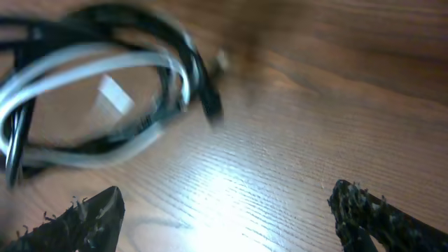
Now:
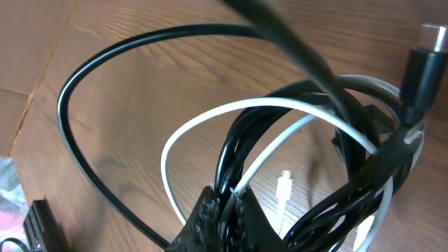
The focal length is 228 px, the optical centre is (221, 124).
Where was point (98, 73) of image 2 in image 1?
out of view
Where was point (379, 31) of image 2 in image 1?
out of view
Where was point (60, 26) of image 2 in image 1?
out of view
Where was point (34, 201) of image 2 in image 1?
out of view
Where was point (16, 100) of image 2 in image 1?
out of view
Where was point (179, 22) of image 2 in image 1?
out of view
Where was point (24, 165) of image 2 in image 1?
out of view
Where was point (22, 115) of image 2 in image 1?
out of view
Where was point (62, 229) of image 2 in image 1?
out of view
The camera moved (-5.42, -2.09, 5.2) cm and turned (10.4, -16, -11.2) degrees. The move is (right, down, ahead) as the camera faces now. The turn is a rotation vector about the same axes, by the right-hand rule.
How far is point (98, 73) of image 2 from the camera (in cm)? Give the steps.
Match in image 1: out of view, so can't triangulate
Depth by eye ≈ 49.4 cm
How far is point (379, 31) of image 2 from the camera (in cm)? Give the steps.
Match in image 1: out of view, so can't triangulate
Depth by eye ≈ 20.2 cm
